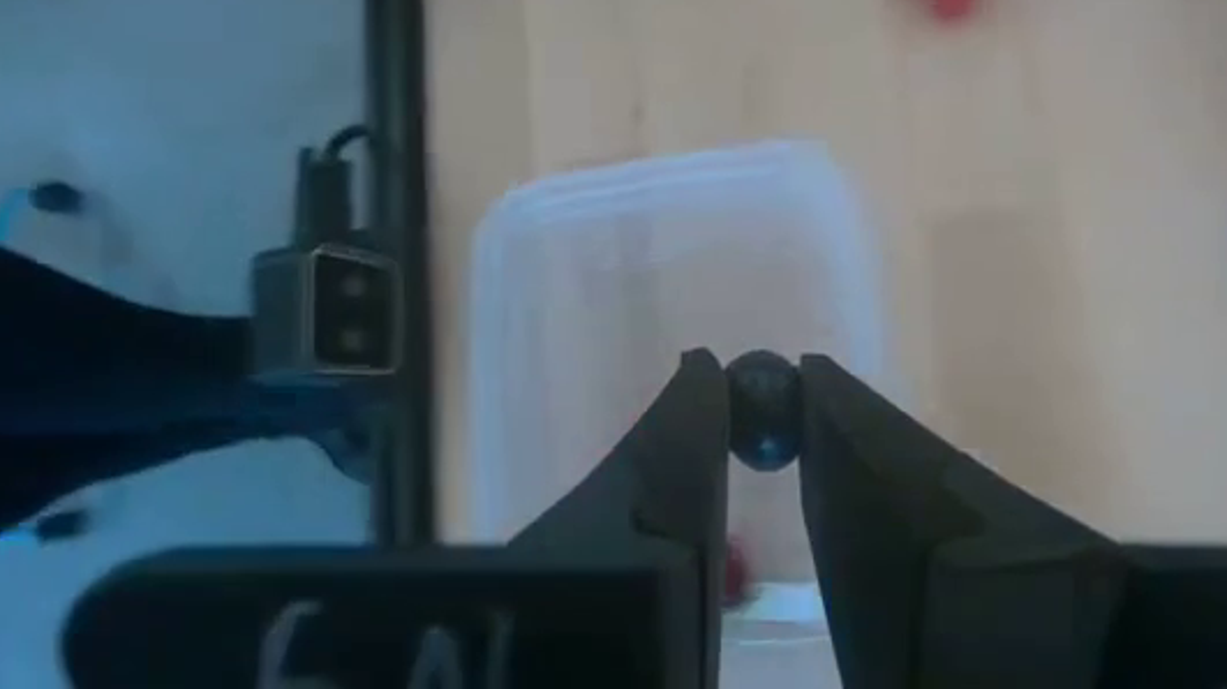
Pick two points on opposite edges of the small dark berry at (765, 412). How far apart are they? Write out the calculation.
Physical size ≈ 1.7 cm
Endpoints: (762, 351), (769, 469)
Apparent size = √((769 - 762)² + (469 - 351)²) = 118 px
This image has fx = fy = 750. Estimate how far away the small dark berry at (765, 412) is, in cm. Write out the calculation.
Distance = focal length × physical size / apparent size = 750 × 1.7 / 118 = 10.8 cm
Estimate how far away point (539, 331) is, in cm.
28.1
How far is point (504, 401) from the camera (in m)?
0.281
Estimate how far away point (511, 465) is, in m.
0.276
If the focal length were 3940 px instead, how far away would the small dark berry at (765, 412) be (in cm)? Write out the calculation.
Distance = focal length × physical size / apparent size = 3940 × 1.7 / 118 = 56.8 cm
